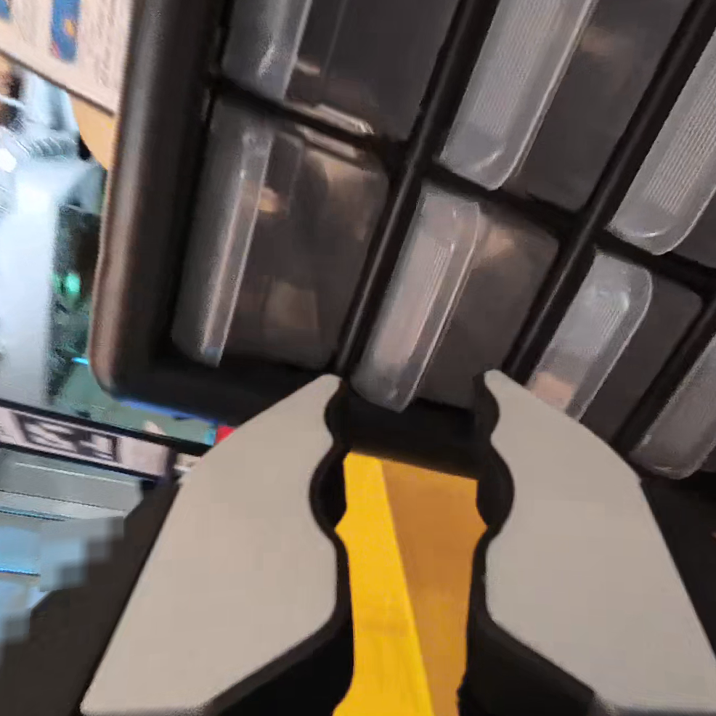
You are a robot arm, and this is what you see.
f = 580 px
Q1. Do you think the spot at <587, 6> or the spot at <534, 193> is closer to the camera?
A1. the spot at <587, 6>

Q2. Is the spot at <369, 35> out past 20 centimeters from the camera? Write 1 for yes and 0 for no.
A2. 0

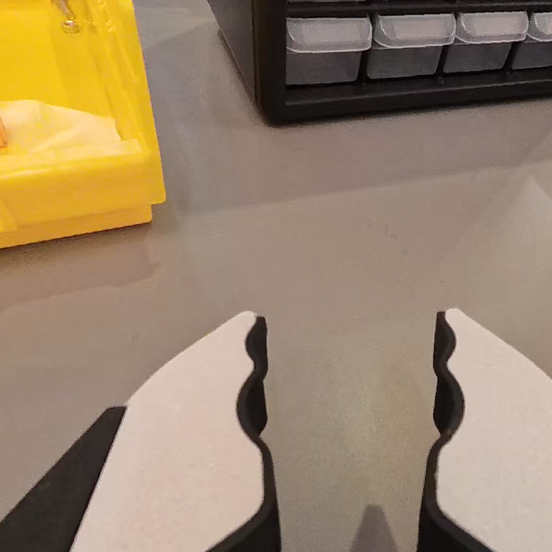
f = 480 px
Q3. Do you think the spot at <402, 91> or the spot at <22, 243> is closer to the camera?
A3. the spot at <22, 243>

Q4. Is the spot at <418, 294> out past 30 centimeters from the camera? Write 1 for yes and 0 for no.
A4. 0

